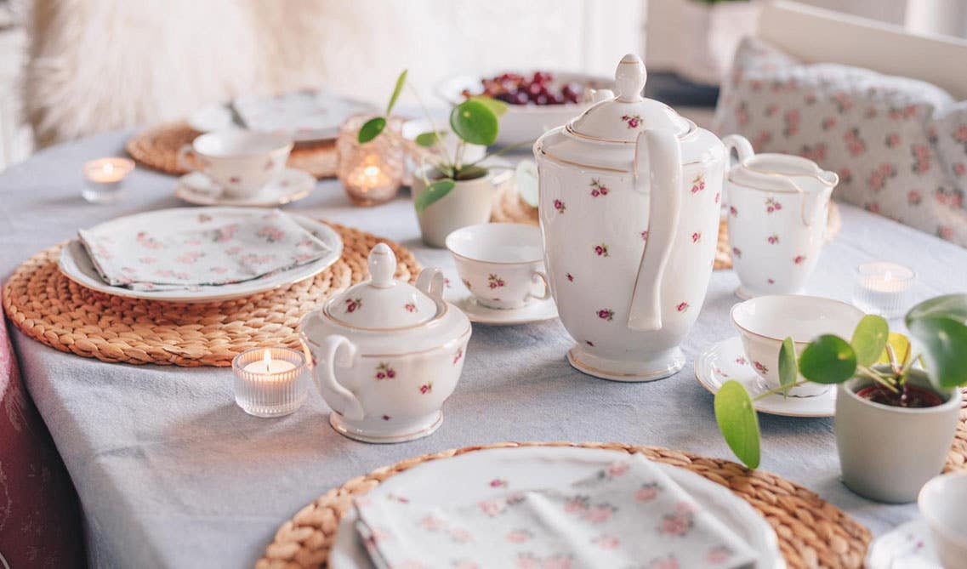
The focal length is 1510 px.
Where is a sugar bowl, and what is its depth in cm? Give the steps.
Location: (386, 353)
Endpoints: (372, 440), (392, 251)
Size in pixels = √((392 - 372)² + (440 - 251)²) = 190 px
True size ≈ 13.7 cm
Depth = focal length · true size / size in pixels = 1510 · 13.7 / 190 = 108.9 cm
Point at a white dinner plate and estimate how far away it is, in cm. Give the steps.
Location: (264, 283)
Endpoints: (65, 274), (341, 254)
Size in pixels = √((341 - 65)² + (274 - 254)²) = 277 px
True size ≈ 24.4 cm
Depth = focal length · true size / size in pixels = 1510 · 24.4 / 277 = 133.0 cm
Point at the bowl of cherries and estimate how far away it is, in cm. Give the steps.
Location: (529, 98)
Endpoints: (438, 93), (611, 88)
Size in pixels = √((611 - 438)² + (93 - 88)²) = 173 px
True size ≈ 19.8 cm
Depth = focal length · true size / size in pixels = 1510 · 19.8 / 173 = 172.8 cm
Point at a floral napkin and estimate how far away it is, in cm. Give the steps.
Location: (199, 247)
Endpoints: (89, 253), (321, 241)
Size in pixels = √((321 - 89)² + (253 - 241)²) = 232 px
True size ≈ 21.4 cm
Depth = focal length · true size / size in pixels = 1510 · 21.4 / 232 = 139.3 cm
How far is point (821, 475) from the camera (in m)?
1.069
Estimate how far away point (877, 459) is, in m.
1.025
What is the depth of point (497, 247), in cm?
132.0
